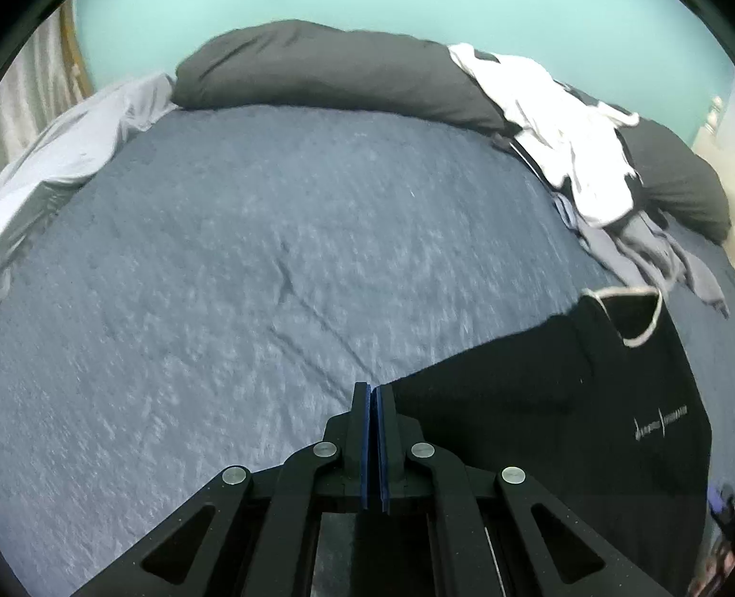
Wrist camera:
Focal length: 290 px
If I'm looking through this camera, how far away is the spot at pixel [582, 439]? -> That's 6.5 inches.
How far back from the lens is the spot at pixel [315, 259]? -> Around 11.6 inches.
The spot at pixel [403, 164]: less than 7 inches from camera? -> no
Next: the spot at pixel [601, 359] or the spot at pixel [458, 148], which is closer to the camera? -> The spot at pixel [601, 359] is nearer the lens.
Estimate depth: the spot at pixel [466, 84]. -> I'd say 18.5 inches.
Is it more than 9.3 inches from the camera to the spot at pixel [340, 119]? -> yes
